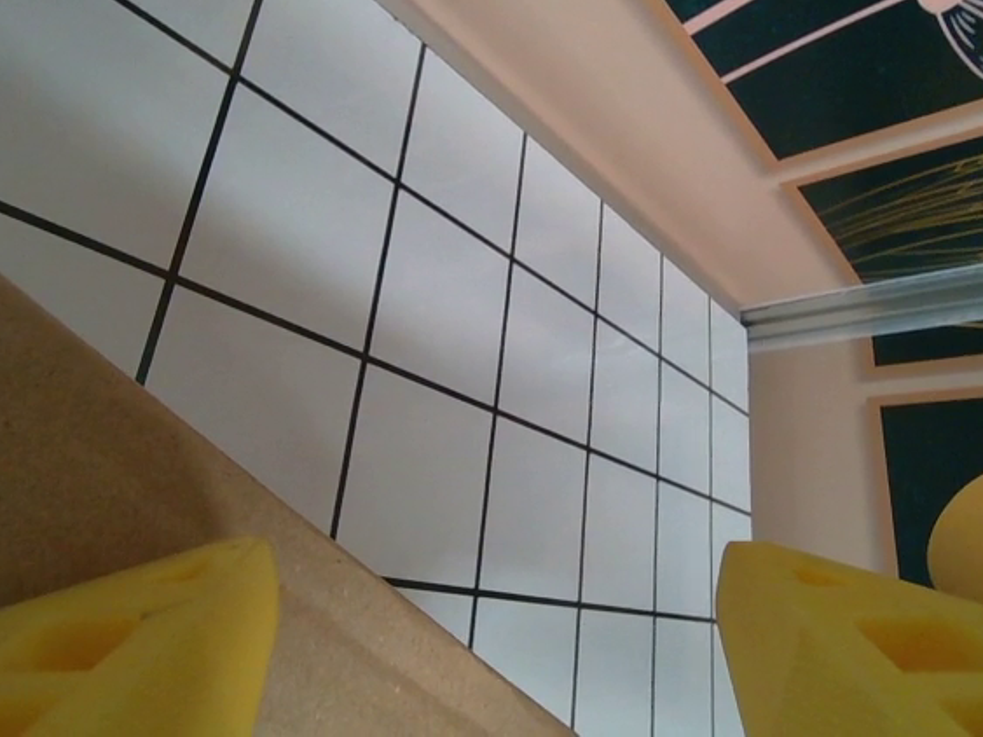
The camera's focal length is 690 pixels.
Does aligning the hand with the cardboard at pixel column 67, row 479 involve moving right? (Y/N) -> N
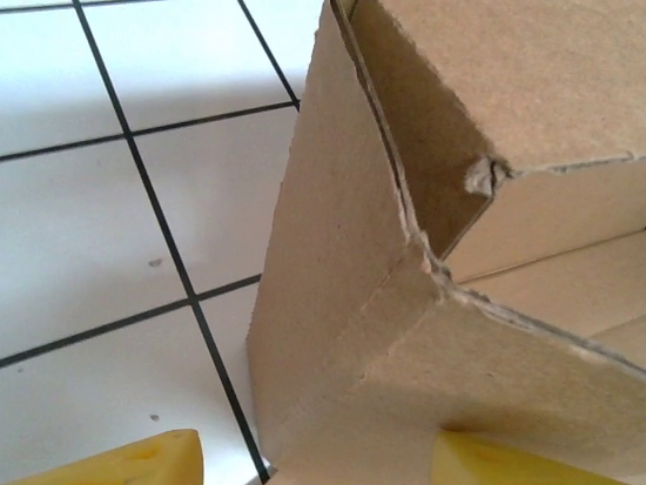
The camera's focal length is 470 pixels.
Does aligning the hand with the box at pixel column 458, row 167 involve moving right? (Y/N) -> Y
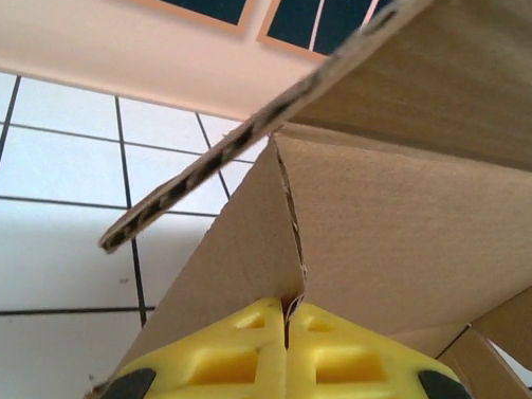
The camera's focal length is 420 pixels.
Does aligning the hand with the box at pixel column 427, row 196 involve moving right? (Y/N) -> Y
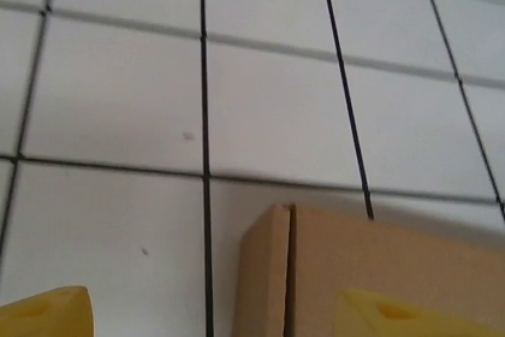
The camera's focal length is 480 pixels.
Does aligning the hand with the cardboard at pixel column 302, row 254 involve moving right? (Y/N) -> Y
